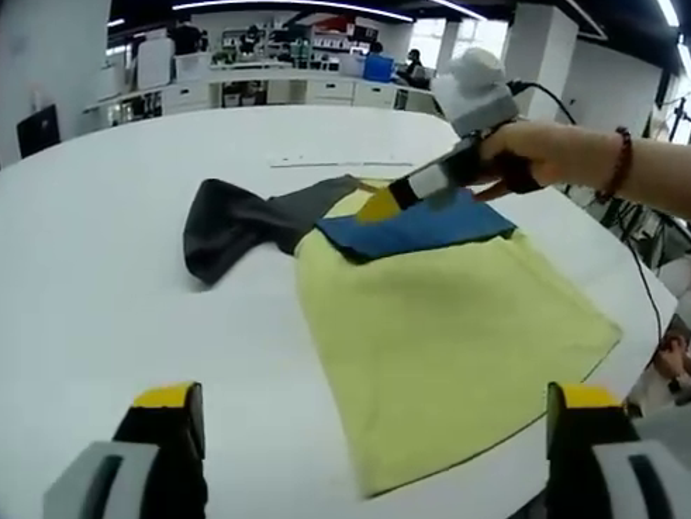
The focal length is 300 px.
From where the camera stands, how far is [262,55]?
14.331 ft

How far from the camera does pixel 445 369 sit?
0.232m

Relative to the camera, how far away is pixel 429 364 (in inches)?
9.21

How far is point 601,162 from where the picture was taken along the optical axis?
17.0 cm

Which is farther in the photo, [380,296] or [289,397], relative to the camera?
[380,296]

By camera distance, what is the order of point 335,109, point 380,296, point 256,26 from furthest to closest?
point 256,26, point 335,109, point 380,296

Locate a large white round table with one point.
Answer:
(49, 283)

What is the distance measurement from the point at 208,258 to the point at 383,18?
6.942 meters

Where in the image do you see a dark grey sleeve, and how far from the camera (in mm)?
(246, 220), 338 mm

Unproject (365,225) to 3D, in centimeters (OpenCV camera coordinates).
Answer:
(2.5, -4.3, 37.4)

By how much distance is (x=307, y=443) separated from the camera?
17.9 centimetres

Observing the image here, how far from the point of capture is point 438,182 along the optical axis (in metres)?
0.251

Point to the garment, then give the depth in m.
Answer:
(451, 332), 0.262 m

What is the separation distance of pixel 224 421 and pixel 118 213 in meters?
0.386

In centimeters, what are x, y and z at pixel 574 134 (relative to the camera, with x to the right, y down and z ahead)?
(19.1, -10.8, 17.9)

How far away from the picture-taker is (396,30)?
498.0cm

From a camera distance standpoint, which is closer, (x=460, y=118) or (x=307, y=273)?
(x=460, y=118)

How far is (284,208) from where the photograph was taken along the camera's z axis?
0.386 meters

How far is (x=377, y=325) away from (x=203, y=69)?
2.377 metres

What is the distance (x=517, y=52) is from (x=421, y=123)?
3873mm
